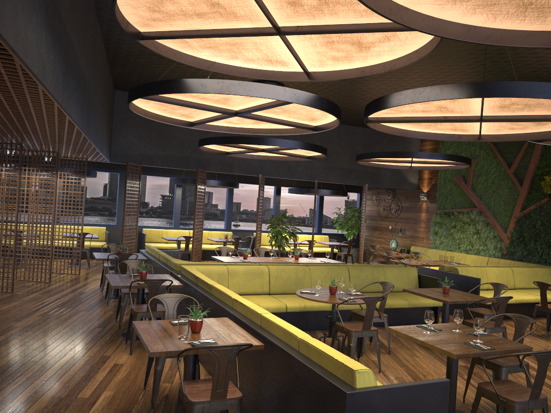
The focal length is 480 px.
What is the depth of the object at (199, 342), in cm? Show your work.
Edge pixels: (185, 342), (214, 340)
Actual size ≈ 23.0 cm
Apparent size = sqrt((214 - 185)^2 + (342 - 340)^2) = 29 px
Distance from the camera = focal length * actual size / apparent size = 480 * 23.0 / 29 = 380.7 cm
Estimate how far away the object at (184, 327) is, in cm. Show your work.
Edge pixels: (183, 315), (183, 340)
Actual size ≈ 20.1 cm
Apparent size = 340 - 315 = 25 px
Distance from the camera = focal length * actual size / apparent size = 480 * 20.1 / 25 = 385.9 cm
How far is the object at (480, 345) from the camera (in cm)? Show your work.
Edge pixels: (467, 341), (493, 349)
Actual size ≈ 23.7 cm
Apparent size = sqrt((493 - 467)^2 + (349 - 341)^2) = 27 px
Distance from the camera = focal length * actual size / apparent size = 480 * 23.7 / 27 = 421.3 cm
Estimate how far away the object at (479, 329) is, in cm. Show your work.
Edge pixels: (480, 317), (477, 342)
Actual size ≈ 22.5 cm
Apparent size = sqrt((480 - 477)^2 + (342 - 317)^2) = 25 px
Distance from the camera = focal length * actual size / apparent size = 480 * 22.5 / 25 = 432.0 cm
